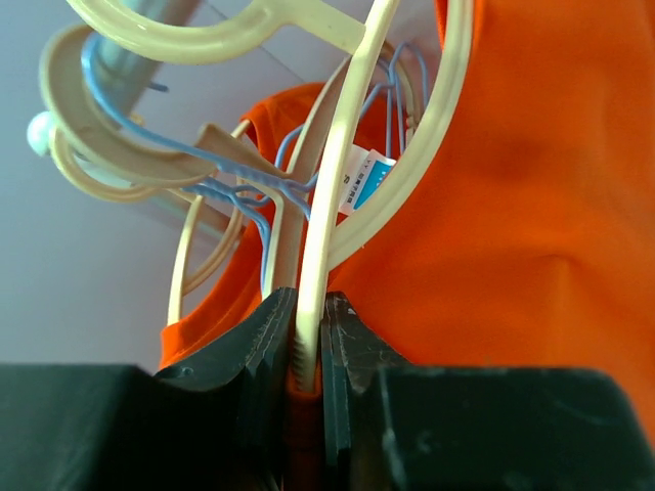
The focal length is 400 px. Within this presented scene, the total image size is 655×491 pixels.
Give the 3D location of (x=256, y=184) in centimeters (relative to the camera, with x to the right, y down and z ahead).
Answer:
(-3.3, -3.3, 19.8)

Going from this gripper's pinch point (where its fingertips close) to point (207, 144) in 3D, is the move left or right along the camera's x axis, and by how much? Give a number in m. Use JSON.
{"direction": "left", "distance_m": 0.049}

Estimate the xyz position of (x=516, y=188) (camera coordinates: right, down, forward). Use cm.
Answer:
(9.1, -3.0, 18.7)

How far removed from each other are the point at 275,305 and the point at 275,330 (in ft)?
0.07

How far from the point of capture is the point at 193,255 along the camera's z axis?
0.28m

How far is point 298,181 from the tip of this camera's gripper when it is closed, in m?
0.08

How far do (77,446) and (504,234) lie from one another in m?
0.19

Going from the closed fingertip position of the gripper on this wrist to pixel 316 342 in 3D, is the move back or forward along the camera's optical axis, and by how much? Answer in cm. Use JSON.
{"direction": "back", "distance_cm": 4.3}

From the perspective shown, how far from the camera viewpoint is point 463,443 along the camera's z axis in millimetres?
29

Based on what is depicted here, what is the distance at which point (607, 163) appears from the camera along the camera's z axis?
0.18m

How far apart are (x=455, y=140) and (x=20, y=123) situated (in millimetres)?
320

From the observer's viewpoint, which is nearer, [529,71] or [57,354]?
[529,71]

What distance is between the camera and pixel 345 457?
63mm

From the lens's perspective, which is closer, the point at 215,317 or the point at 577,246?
the point at 577,246

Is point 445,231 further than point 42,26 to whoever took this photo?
No

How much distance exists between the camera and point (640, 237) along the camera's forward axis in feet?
0.62

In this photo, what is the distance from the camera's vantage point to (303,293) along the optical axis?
0.11 meters

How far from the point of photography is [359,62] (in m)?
0.12

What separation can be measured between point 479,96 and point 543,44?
0.04 metres

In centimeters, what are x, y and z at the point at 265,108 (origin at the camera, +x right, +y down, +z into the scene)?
(-4.7, -11.6, 32.5)

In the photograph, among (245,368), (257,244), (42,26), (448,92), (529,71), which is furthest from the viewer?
(42,26)

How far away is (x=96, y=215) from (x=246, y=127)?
0.15m

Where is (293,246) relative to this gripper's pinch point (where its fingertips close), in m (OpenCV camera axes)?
(-0.011, -0.020, 0.065)

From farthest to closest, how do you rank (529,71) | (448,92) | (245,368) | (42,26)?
(42,26)
(529,71)
(448,92)
(245,368)

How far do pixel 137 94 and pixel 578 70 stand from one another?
0.19 metres

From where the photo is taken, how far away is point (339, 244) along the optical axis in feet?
0.40

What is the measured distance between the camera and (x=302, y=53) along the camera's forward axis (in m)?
0.43
